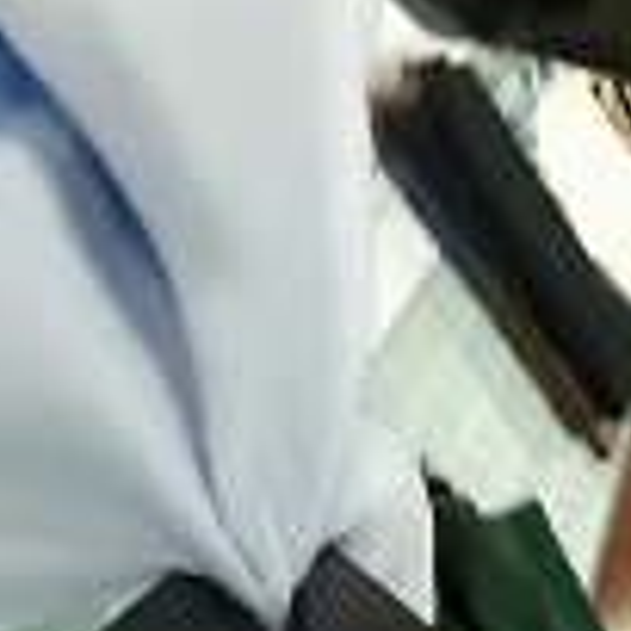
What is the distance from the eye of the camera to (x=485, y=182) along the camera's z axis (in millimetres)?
1298

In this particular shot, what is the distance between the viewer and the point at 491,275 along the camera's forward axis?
1276 millimetres

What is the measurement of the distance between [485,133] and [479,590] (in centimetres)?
56.2

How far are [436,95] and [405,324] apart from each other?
250 mm

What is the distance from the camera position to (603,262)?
4.909 ft

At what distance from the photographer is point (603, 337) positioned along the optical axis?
53.80 inches

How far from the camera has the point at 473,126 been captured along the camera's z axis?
1310 mm

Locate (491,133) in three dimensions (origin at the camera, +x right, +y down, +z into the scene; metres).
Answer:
(0.158, -0.164, 1.343)

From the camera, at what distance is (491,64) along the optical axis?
1.500m

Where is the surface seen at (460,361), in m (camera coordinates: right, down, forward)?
(0.114, 0.036, 1.165)

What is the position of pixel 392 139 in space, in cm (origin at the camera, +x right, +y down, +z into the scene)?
(6.3, -14.4, 122.1)

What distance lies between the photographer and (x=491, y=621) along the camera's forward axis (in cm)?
87.5

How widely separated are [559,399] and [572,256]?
169 millimetres

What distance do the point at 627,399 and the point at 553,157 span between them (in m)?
0.295

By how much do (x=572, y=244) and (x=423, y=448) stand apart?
415mm

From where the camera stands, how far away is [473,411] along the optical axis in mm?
1146

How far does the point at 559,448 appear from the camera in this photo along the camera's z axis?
1243mm
